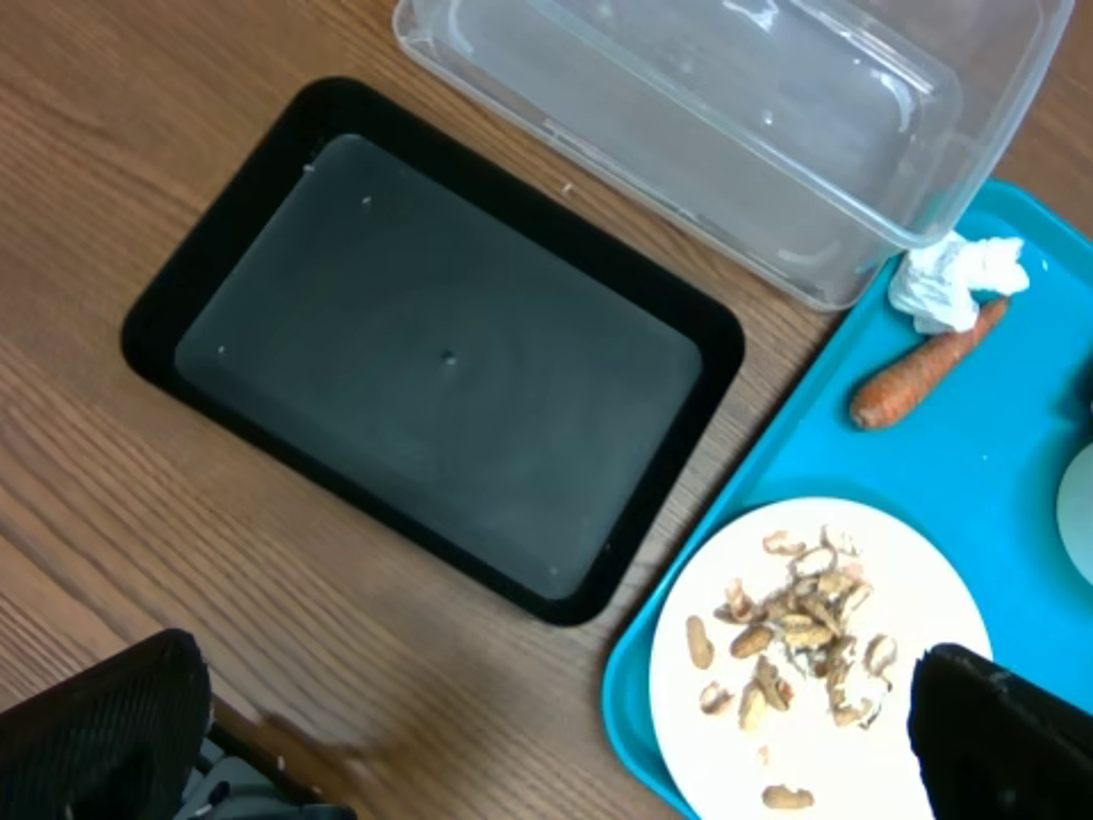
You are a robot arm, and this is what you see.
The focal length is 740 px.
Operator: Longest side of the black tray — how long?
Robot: about 27.6 cm
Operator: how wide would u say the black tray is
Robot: about 19.0 cm
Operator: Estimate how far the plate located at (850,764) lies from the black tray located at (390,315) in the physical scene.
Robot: about 33.9 cm
